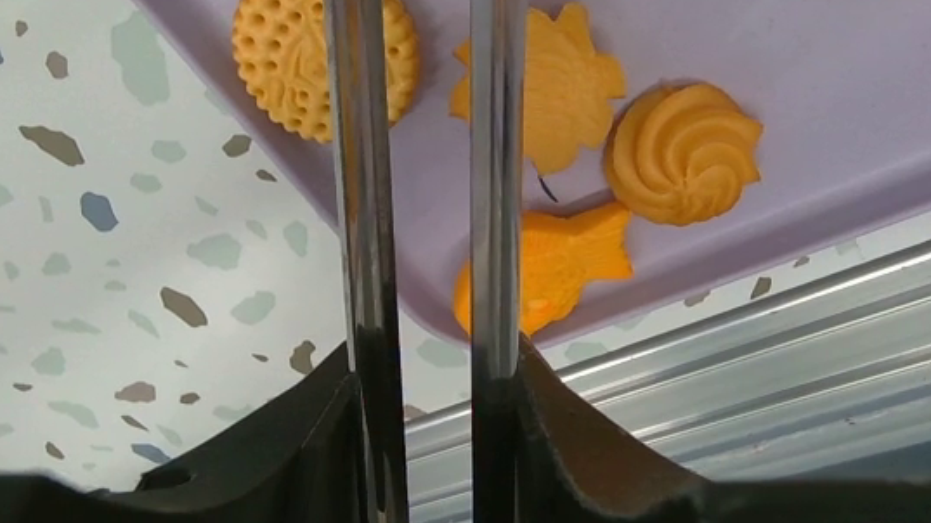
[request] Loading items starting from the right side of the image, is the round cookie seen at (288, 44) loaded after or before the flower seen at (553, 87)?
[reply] after
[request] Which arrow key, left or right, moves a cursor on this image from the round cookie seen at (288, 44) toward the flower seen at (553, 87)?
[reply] right
